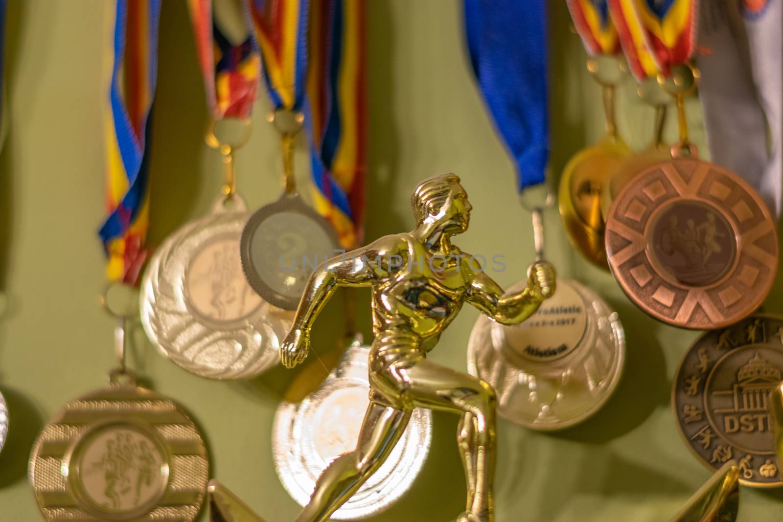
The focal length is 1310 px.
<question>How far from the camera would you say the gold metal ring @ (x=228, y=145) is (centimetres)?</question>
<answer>Around 41.5 cm</answer>
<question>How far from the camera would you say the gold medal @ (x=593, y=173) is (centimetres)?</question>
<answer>Around 40.9 cm</answer>
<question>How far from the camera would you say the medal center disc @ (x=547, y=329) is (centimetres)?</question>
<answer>Around 39.3 cm</answer>
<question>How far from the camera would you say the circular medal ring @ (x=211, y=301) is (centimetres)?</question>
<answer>Around 39.8 cm</answer>
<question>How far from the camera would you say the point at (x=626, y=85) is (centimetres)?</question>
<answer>Around 42.3 cm</answer>
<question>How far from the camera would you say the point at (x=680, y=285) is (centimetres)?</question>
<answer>Around 38.4 cm</answer>
